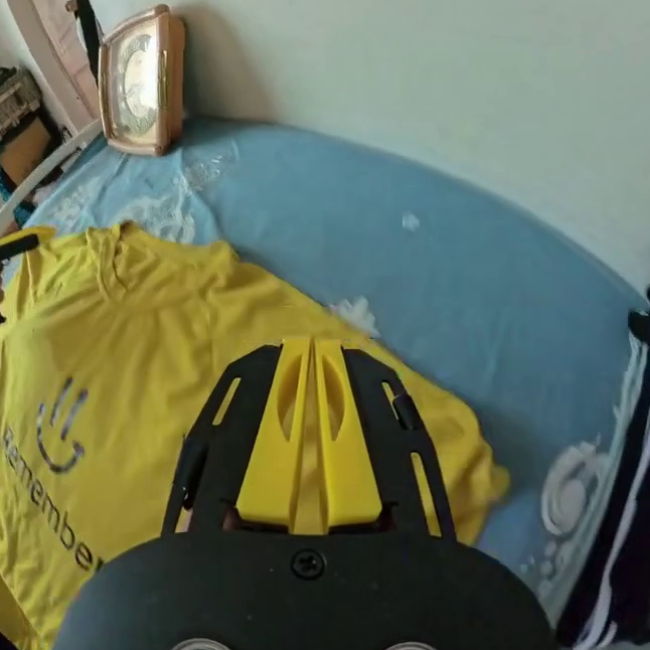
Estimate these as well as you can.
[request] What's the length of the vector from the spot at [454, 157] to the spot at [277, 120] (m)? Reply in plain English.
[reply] As the crow flies, the spot at [454, 157] to the spot at [277, 120] is 0.357 metres.
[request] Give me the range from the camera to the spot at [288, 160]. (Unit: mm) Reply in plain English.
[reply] Looking through the camera, the spot at [288, 160] is about 423 millimetres away.
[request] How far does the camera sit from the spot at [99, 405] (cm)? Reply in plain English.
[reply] In this image, the depth of the spot at [99, 405] is roughly 26.0 centimetres.
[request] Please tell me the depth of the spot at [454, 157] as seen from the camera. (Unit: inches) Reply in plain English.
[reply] Looking through the camera, the spot at [454, 157] is about 14.4 inches away.
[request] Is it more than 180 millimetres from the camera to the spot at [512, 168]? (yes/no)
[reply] yes
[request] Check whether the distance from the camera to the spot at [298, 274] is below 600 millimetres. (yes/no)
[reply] yes
